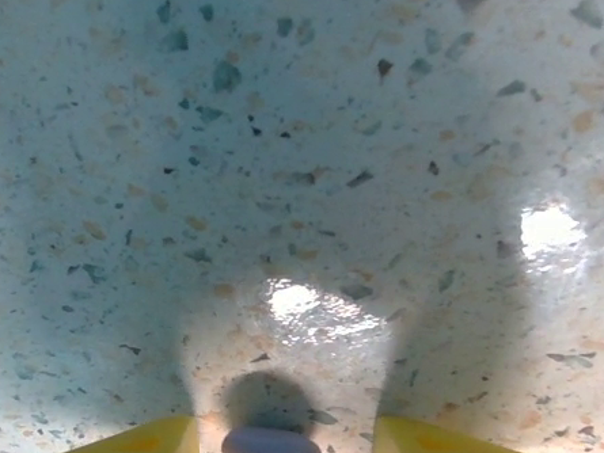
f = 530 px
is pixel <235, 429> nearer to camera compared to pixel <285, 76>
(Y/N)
N
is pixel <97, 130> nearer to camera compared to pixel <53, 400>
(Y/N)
Y
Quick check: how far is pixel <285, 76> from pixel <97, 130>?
1.0in
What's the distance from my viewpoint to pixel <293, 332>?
3.2in
